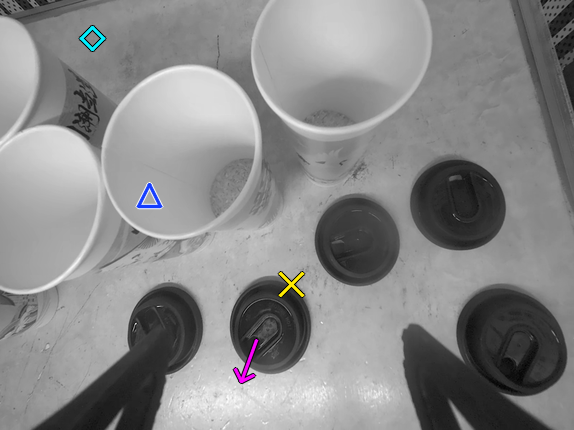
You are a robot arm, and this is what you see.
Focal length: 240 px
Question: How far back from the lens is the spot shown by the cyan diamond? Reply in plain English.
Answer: About 35.7 centimeters from the camera.

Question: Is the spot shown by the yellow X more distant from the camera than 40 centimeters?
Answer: nope

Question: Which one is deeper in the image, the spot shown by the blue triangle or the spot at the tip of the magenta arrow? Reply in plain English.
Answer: The farther one is the spot at the tip of the magenta arrow.

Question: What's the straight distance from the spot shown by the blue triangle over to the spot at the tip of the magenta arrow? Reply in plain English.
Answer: Roughly 22.4 centimeters.

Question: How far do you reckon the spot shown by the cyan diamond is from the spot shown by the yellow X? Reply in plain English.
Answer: Around 45.0 centimeters.

